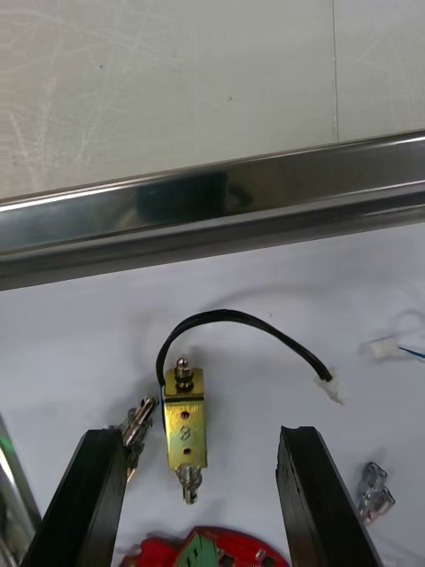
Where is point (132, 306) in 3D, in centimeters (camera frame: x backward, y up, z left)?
(-11.5, -1.0, 2.4)

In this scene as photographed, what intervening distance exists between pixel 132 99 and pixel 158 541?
0.542 ft

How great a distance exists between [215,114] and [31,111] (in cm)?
5.3

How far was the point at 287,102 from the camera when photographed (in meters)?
0.102

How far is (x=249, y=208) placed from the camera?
80 millimetres

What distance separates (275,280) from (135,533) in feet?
0.395

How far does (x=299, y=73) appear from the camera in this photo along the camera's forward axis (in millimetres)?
100

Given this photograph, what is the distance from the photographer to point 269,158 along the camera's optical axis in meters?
0.077

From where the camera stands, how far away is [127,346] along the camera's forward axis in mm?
119

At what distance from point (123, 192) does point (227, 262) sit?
4.6cm

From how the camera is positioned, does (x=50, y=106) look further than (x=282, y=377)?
No

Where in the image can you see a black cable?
(249, 324)

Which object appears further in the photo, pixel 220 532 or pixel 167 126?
pixel 220 532

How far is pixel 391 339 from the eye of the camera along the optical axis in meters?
0.126

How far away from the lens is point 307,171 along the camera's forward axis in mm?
79

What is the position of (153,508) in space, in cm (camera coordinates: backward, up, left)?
(-14.0, -9.5, 2.0)

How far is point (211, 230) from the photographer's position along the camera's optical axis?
10.6 centimetres

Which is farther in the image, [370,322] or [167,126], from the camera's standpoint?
[370,322]
